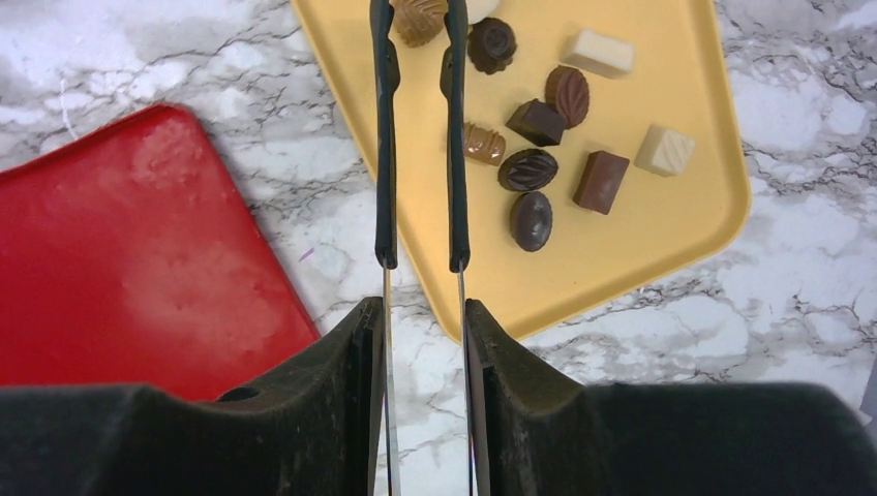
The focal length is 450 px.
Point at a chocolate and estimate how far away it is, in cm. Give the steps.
Position in the image: (607, 165)
Edges: (590, 209), (611, 154)
Size in the image = √((611 − 590)² + (209 − 154)²) = 59 px
Actual size ≈ 3.5 cm
Distance = focal length × actual size / size in the image = 450 × 3.5 / 59 = 26.7 cm
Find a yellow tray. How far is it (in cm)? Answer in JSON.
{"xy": [677, 217], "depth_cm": 30.1}
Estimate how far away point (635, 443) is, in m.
0.031
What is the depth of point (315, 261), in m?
0.282
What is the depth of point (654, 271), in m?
0.306
